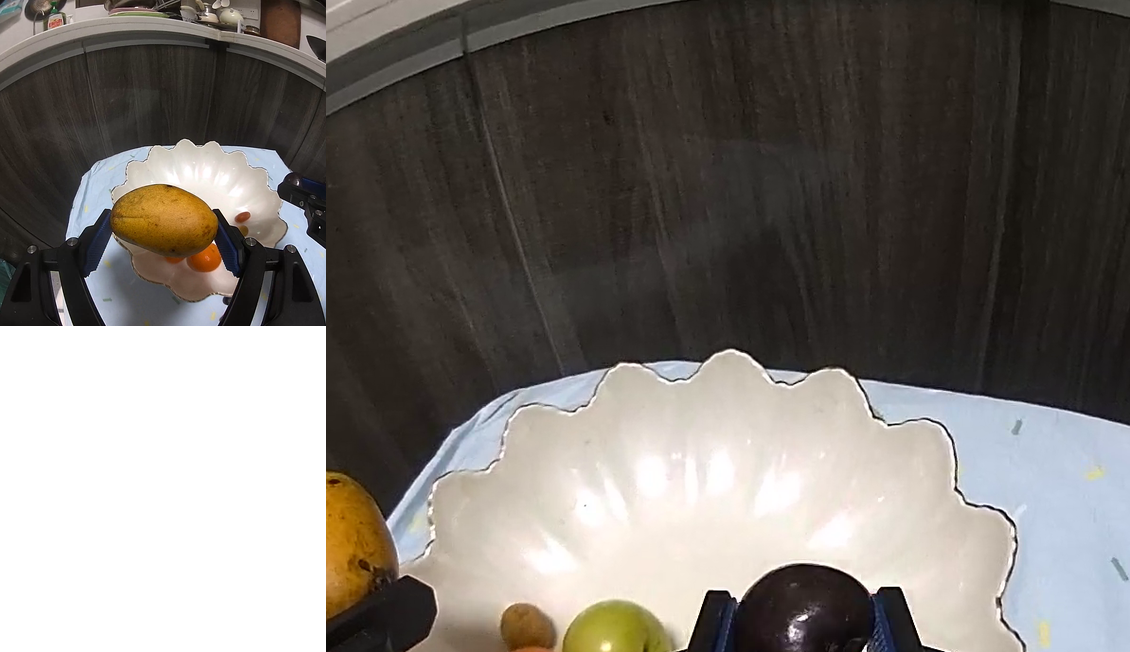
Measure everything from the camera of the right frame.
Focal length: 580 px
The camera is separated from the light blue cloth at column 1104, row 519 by 26.6 cm.
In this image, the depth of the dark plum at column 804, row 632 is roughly 9.4 cm.
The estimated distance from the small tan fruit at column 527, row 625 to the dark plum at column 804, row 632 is 20.4 cm.
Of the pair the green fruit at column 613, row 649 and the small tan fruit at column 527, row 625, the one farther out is the small tan fruit.
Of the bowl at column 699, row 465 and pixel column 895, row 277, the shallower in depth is the bowl at column 699, row 465.
